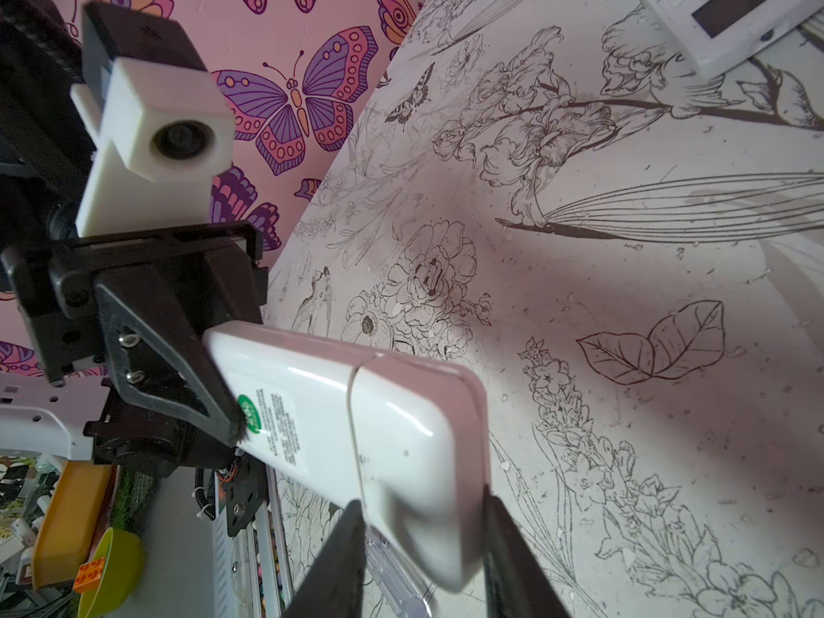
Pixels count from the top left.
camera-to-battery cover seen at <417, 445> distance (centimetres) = 9
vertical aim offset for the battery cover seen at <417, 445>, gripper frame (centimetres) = 2 up
